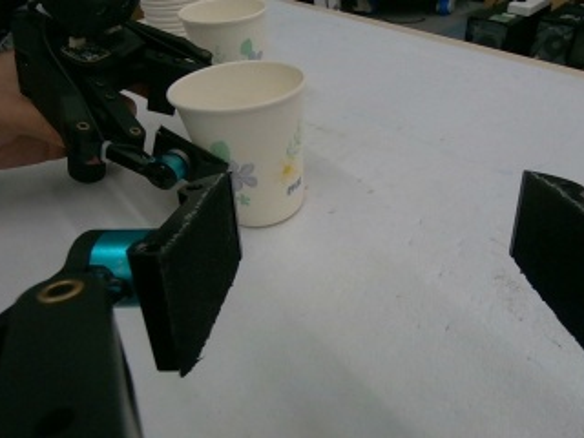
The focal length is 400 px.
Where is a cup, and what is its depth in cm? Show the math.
Pixel: (223, 22)
Edges: (187, 31), (265, 31)
Size in the image = 265 - 187 = 78 px
Real size ≈ 6.1 cm
Depth = focal length · real size / size in the image = 400 · 6.1 / 78 = 31.3 cm
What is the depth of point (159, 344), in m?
0.074
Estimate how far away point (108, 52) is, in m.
0.218
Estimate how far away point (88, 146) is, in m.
0.190
